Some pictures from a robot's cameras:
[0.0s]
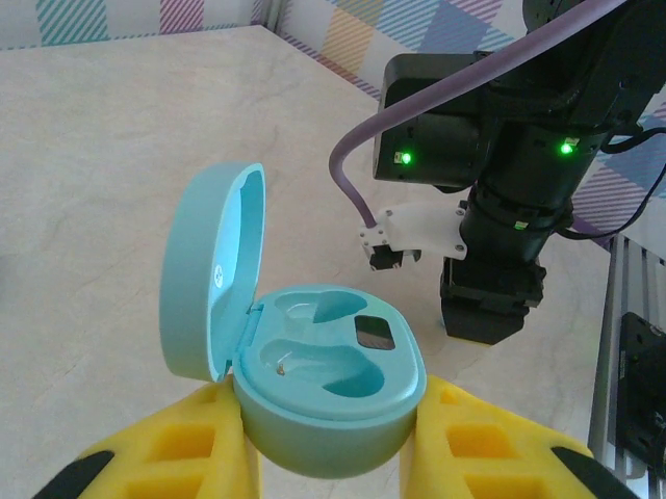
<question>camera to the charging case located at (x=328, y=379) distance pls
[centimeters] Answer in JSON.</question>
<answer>{"answer_cm": 8.1}</answer>
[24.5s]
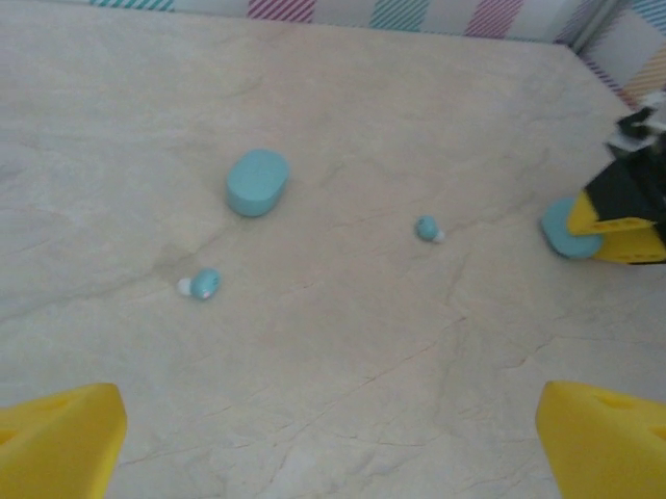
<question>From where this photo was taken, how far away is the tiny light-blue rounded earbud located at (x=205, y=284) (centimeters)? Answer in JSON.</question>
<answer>{"answer_cm": 27.0}</answer>
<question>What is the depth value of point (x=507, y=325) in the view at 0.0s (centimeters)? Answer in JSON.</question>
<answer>{"answer_cm": 29.9}</answer>
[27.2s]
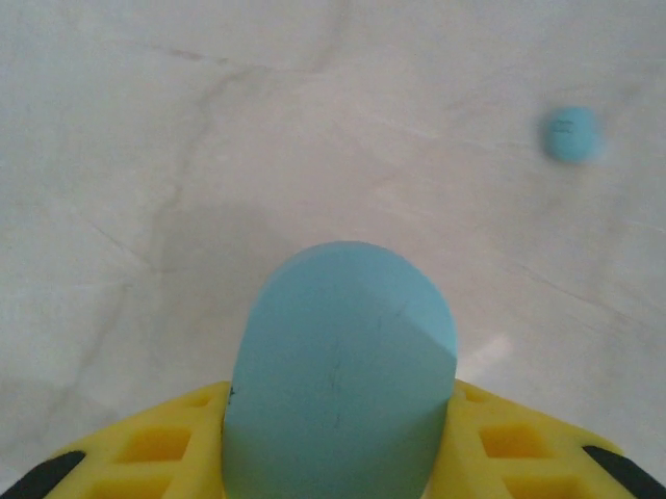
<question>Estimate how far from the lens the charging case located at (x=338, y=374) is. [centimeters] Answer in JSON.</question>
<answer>{"answer_cm": 7.2}</answer>
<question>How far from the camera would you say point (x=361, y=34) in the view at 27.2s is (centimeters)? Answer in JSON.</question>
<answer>{"answer_cm": 14.6}</answer>
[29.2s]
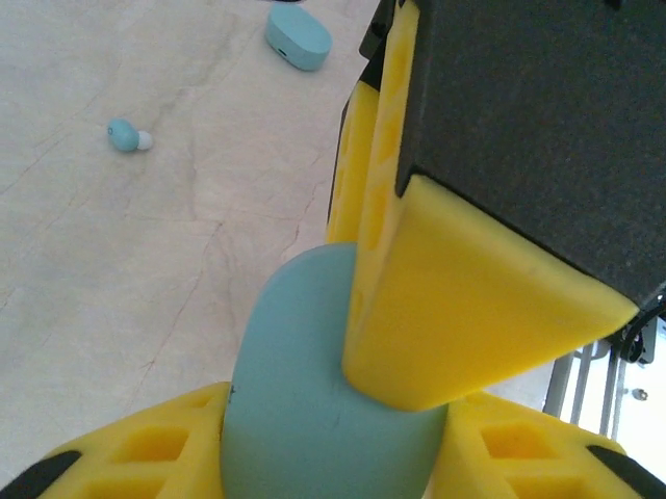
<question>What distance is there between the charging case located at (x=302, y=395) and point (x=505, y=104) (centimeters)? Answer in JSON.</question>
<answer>{"answer_cm": 5.4}</answer>
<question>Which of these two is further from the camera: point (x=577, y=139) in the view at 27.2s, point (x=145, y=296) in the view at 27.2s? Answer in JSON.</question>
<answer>{"answer": "point (x=577, y=139) in the view at 27.2s"}</answer>
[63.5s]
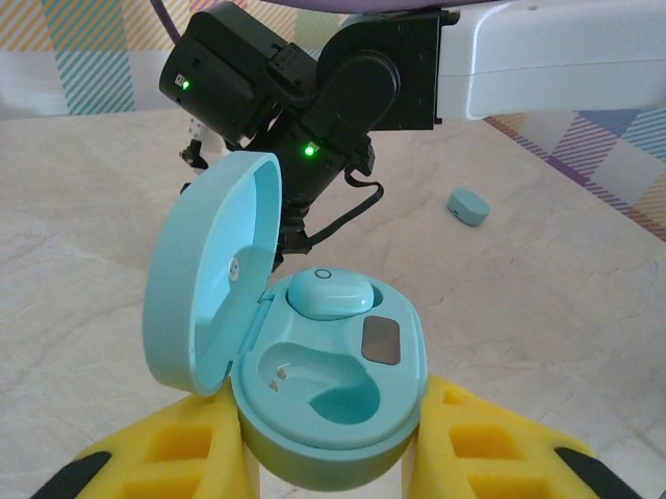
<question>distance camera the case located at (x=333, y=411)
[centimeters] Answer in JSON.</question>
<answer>{"answer_cm": 8.2}</answer>
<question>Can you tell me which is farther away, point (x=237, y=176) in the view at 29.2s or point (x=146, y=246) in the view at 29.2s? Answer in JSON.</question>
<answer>{"answer": "point (x=237, y=176) in the view at 29.2s"}</answer>
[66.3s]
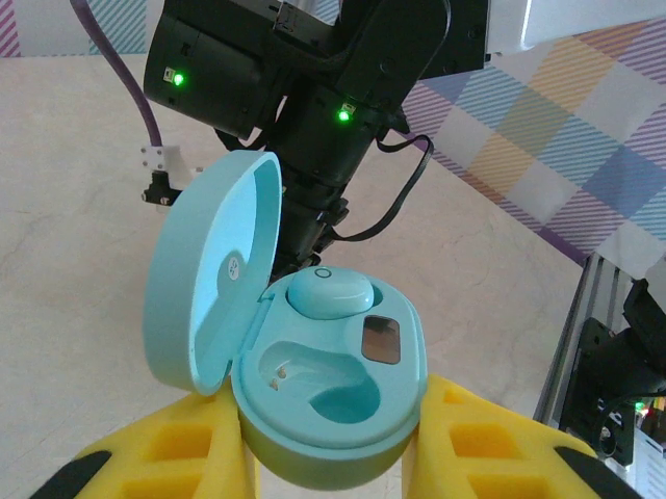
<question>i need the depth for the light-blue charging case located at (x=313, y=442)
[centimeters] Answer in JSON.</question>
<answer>{"answer_cm": 6.6}</answer>
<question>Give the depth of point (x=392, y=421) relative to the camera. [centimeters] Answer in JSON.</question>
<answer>{"answer_cm": 7.0}</answer>
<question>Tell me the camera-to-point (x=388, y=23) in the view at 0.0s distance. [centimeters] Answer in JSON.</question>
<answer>{"answer_cm": 70.2}</answer>
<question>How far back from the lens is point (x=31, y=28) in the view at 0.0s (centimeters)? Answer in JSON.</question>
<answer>{"answer_cm": 47.8}</answer>
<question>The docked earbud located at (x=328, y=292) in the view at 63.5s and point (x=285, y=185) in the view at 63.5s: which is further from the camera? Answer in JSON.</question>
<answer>{"answer": "point (x=285, y=185) in the view at 63.5s"}</answer>
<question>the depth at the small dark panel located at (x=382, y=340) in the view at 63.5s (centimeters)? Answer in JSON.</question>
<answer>{"answer_cm": 9.0}</answer>
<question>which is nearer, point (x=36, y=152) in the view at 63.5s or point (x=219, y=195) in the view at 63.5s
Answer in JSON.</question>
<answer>{"answer": "point (x=219, y=195) in the view at 63.5s"}</answer>
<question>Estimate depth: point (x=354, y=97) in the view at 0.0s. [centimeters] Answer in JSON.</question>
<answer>{"answer_cm": 67.2}</answer>
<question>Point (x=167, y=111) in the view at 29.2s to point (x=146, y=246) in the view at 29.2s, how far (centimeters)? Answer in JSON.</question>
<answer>{"answer_cm": 10.5}</answer>
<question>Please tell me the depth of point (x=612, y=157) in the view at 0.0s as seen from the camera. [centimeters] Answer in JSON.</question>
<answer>{"answer_cm": 61.4}</answer>
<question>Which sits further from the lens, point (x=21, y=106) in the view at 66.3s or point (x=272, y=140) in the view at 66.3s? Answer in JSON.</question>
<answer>{"answer": "point (x=21, y=106) in the view at 66.3s"}</answer>
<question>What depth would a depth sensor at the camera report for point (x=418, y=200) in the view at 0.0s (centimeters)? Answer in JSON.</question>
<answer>{"answer_cm": 52.0}</answer>
